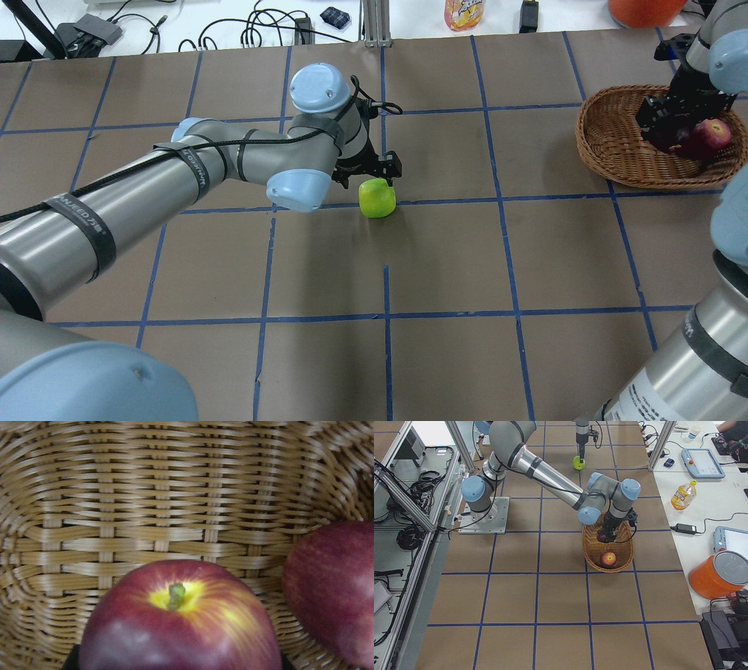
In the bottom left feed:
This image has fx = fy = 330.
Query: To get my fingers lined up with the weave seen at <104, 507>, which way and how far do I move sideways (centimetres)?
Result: 4 centimetres left
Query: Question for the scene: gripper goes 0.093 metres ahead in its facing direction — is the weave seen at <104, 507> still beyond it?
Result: No
